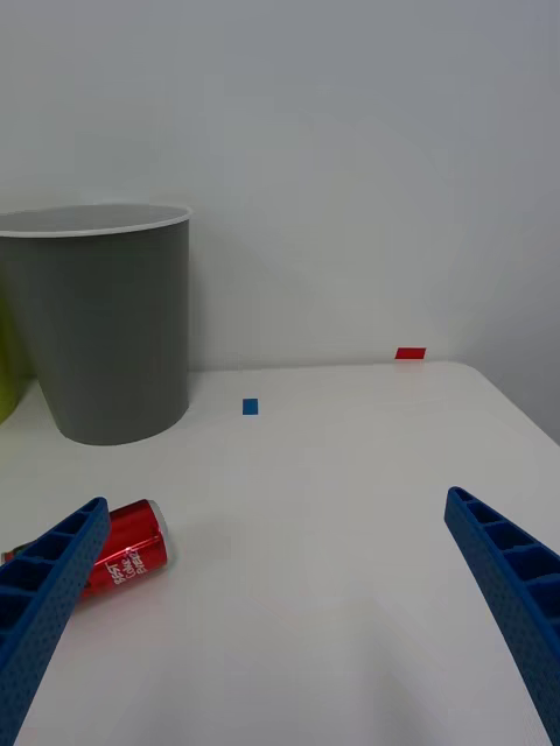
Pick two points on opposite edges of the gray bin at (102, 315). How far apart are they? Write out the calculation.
Physical size ≈ 28.2 cm
Edges: (95, 205), (95, 443)
Apparent size = 443 - 205 = 238 px
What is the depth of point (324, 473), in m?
0.455
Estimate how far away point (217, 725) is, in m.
0.256
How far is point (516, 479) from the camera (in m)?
0.447
